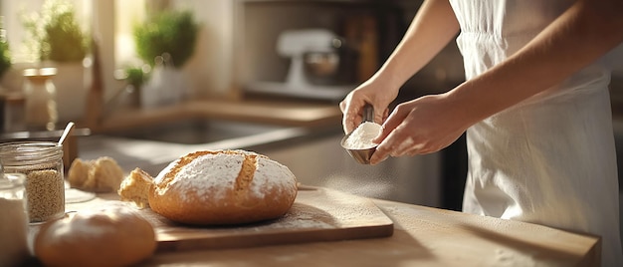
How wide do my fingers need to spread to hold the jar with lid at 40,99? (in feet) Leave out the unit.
0.3
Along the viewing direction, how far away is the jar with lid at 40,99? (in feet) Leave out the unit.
11.7
